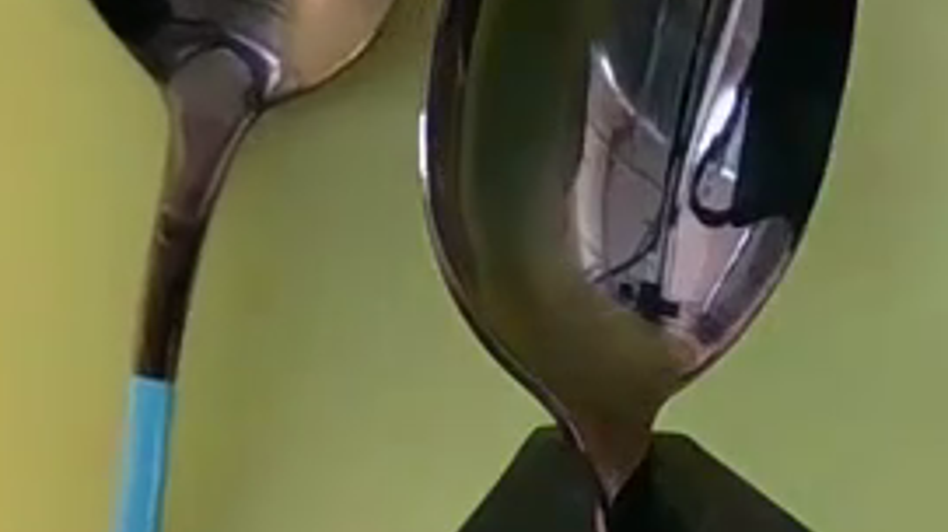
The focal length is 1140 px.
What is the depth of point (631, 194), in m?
0.09
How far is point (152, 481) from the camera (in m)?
0.12
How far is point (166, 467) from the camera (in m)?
0.12
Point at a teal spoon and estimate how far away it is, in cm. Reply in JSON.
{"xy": [648, 57], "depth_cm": 9.1}
